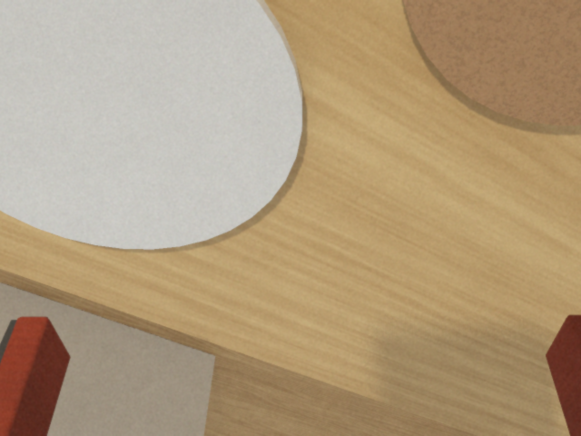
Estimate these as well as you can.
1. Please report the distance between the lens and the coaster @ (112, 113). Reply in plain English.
The coaster @ (112, 113) has a depth from the camera of 5.7 inches.
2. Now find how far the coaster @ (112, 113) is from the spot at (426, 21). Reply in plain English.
distance from the spot at (426, 21) to the coaster @ (112, 113) is roughly 3.0 inches
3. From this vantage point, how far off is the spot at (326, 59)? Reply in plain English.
The estimated depth of the spot at (326, 59) from the camera is 5.4 inches.
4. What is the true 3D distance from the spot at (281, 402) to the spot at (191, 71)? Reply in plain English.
The spot at (191, 71) lies at a distance from the spot at (281, 402) of about 65.1 inches.
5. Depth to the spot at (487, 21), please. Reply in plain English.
The spot at (487, 21) sits 4.9 inches from the camera.
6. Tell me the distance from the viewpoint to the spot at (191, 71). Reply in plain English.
In camera coordinates, the spot at (191, 71) has a depth of 5.4 inches.
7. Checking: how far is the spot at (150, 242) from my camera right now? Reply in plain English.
The range from the camera to the spot at (150, 242) is 7.0 inches.
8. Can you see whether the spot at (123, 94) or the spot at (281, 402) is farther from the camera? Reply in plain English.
Checking the spot at (123, 94) against the spot at (281, 402), the farther from the camera turns out to be the spot at (281, 402).
